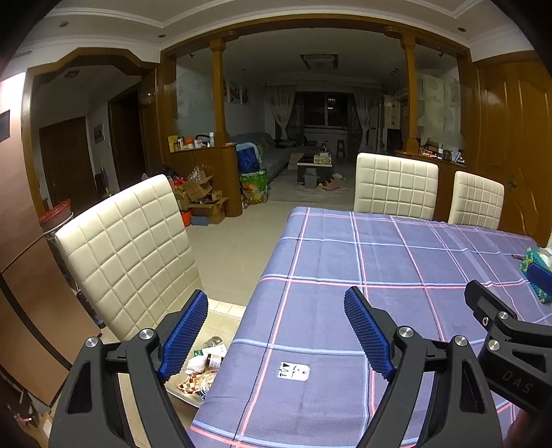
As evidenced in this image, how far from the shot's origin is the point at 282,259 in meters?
0.498

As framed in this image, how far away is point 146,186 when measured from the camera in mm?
497

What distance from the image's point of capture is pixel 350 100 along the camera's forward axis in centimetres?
461.2

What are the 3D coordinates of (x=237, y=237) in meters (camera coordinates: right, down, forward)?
(-0.393, 0.031, 2.120)

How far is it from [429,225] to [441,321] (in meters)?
0.452

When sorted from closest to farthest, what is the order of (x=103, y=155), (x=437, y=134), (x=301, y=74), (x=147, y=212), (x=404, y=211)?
(x=147, y=212), (x=404, y=211), (x=437, y=134), (x=103, y=155), (x=301, y=74)

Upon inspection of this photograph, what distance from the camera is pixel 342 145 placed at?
5219 mm

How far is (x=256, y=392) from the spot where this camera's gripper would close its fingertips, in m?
0.206

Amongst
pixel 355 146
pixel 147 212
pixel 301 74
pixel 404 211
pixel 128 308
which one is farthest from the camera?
pixel 355 146

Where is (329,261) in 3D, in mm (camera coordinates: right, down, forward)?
(125, 63, 485)

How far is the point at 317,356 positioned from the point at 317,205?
257.9cm

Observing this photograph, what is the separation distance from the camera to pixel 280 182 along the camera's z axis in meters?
3.738

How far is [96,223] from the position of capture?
0.358m

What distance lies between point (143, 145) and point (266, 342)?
294.3 centimetres

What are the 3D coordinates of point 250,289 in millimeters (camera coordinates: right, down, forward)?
(-185, 398, 1479)

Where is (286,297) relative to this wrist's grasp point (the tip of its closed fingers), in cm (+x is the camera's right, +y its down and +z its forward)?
(1.9, 8.6, 26.0)

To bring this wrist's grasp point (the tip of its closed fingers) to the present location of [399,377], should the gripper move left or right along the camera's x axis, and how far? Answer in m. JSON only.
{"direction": "right", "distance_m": 0.041}

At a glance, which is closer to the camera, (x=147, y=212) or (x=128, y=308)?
(x=128, y=308)

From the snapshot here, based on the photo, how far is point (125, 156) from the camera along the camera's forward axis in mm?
2669

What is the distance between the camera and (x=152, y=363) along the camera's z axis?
0.059m

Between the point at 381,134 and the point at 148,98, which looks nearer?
the point at 148,98

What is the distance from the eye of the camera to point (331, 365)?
26.0cm

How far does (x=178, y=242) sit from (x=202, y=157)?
76.02 inches

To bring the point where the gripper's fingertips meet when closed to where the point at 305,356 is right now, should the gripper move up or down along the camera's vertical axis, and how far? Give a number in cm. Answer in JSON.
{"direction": "down", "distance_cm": 14.8}

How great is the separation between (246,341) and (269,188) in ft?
10.751

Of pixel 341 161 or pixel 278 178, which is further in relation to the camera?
pixel 341 161

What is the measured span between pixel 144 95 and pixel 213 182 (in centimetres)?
152.7
